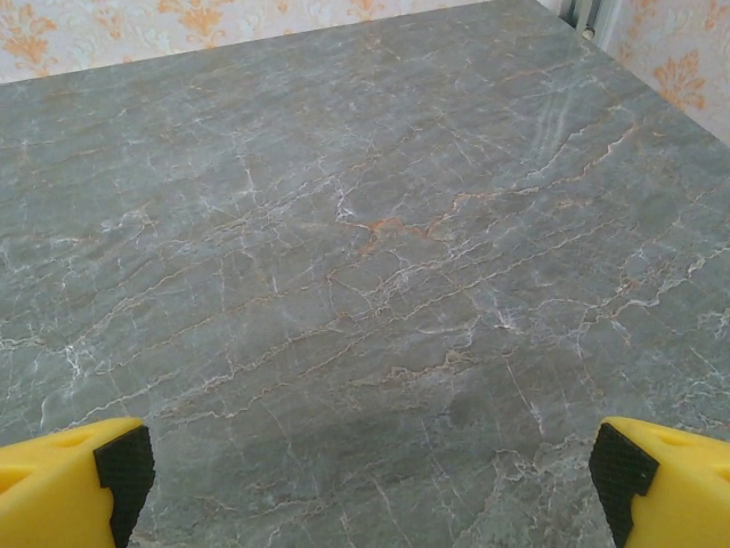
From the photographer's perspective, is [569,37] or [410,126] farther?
[569,37]

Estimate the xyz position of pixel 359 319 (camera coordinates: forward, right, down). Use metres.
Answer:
(0.196, -0.004, 0.021)

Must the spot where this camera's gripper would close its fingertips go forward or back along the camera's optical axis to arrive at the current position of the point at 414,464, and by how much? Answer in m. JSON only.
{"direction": "forward", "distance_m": 0.062}

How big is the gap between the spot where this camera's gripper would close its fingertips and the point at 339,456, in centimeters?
7.4

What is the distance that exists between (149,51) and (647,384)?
436mm

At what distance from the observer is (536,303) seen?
0.195m

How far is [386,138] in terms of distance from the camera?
282 mm

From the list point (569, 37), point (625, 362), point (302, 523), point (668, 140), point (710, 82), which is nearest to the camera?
point (302, 523)

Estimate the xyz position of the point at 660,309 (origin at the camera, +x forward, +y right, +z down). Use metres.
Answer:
(0.188, 0.124, 0.017)

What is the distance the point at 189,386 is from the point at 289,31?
33.8cm

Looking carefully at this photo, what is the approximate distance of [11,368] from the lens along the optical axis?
0.632 ft

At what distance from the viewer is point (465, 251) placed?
216mm

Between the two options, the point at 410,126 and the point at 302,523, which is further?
the point at 410,126

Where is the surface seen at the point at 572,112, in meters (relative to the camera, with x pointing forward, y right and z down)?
(0.287, 0.131, -0.102)

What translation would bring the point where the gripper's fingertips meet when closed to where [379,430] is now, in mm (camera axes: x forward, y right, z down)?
(71, 3, 24)

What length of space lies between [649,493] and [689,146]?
0.252m

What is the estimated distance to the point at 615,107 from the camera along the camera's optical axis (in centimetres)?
28.7

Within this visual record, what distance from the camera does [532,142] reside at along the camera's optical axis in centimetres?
26.9

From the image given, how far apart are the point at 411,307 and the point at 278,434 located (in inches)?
2.99

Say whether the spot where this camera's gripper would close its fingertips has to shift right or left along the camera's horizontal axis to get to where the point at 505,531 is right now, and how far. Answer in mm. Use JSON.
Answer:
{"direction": "right", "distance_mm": 43}

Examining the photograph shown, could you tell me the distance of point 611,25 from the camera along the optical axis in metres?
0.389

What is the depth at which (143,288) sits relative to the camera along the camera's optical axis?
21.7 centimetres

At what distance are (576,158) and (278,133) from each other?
0.610ft

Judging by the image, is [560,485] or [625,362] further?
[625,362]

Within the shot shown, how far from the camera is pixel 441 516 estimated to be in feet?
0.474

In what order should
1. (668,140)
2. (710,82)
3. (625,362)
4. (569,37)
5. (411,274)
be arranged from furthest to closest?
1. (569,37)
2. (710,82)
3. (668,140)
4. (411,274)
5. (625,362)

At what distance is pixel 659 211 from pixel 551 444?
0.141 meters
